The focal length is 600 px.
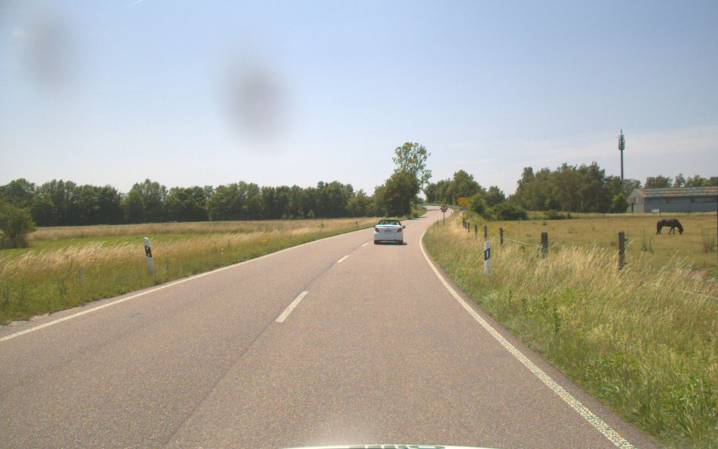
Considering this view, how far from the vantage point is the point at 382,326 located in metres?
8.88

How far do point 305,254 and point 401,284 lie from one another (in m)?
11.5

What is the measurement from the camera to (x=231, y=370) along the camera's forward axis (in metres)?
6.20

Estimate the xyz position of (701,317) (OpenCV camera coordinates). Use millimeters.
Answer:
(4241, 1156, 7615)

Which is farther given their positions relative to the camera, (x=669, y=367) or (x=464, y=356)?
(x=464, y=356)

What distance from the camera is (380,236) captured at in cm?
3412

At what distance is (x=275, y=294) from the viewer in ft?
40.3

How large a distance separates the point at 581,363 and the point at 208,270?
43.7 ft

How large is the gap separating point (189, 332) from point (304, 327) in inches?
62.9

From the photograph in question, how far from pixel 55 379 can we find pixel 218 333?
258 centimetres

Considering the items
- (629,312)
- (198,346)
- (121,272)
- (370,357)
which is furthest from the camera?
(121,272)

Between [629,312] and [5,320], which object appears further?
[5,320]

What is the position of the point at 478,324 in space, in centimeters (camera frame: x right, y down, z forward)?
(169, 147, 898)

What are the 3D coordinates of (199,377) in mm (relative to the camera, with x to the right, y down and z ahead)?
(-1628, 1472, 5946)

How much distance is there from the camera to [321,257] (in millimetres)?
23103

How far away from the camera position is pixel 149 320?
358 inches

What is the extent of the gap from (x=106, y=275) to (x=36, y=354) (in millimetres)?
6470

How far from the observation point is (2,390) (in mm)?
5416

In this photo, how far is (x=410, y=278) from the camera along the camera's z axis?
621 inches

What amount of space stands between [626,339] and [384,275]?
393 inches

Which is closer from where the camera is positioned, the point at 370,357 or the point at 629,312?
the point at 370,357

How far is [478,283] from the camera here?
12.7 meters

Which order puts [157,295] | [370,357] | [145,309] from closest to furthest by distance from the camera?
[370,357] → [145,309] → [157,295]
